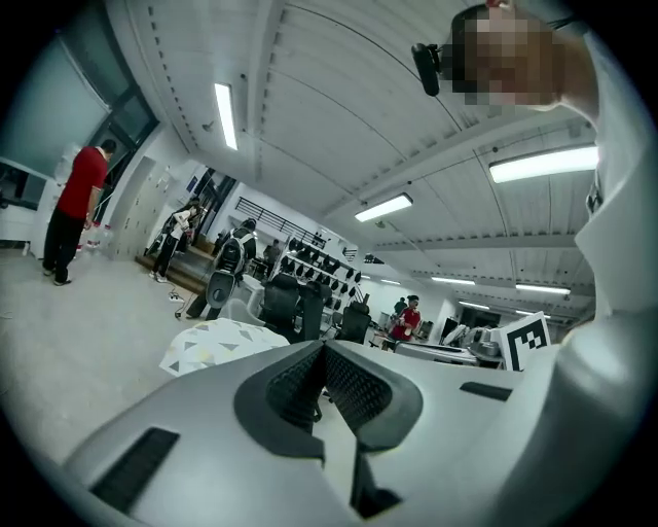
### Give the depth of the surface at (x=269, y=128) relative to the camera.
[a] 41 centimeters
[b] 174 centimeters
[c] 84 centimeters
b

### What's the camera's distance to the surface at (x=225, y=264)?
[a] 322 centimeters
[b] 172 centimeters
b

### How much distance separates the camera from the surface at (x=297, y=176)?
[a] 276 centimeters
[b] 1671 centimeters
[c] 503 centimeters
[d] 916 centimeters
a

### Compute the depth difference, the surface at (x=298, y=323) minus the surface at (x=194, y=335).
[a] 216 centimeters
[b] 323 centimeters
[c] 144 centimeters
c

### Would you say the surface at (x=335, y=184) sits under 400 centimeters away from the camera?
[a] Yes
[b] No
a

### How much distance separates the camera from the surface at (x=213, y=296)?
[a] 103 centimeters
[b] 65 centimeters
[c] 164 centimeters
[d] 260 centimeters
c

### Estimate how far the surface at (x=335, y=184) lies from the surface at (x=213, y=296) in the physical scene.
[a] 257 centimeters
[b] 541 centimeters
a

